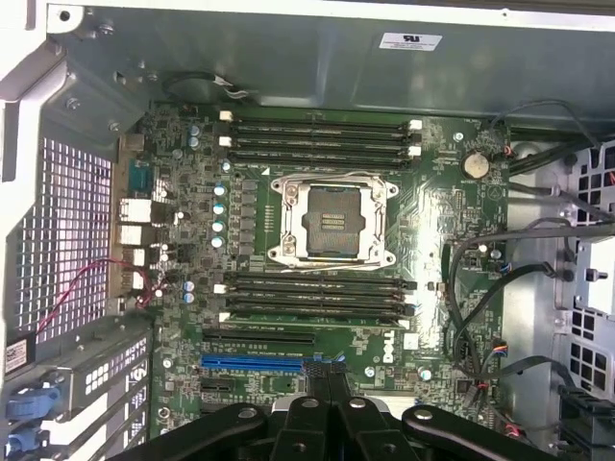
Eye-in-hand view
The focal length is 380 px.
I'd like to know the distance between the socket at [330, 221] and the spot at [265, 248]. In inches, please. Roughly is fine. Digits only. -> 2
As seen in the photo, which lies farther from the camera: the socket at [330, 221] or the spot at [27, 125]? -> socket at [330, 221]
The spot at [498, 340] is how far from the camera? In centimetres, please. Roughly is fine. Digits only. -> 31
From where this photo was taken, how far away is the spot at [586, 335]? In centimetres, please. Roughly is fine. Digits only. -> 31
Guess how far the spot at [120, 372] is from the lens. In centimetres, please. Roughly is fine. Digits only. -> 26
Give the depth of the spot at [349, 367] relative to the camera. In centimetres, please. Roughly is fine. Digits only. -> 31
